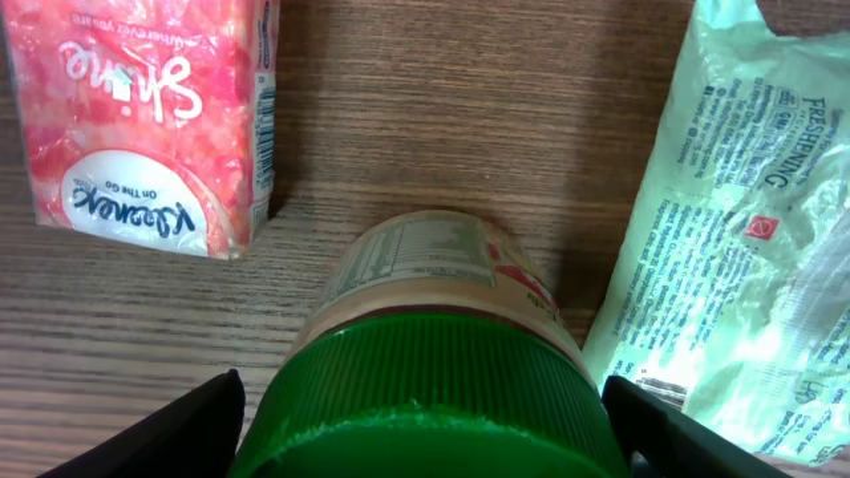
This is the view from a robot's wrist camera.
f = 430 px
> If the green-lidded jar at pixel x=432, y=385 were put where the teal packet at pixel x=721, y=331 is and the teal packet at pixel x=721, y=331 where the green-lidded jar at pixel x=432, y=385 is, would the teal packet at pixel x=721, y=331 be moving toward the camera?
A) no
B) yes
B)
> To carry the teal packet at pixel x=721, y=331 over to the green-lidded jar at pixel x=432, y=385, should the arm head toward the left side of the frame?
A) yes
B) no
A)
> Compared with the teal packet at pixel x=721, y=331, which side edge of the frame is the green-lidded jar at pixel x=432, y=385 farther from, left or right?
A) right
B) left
A)
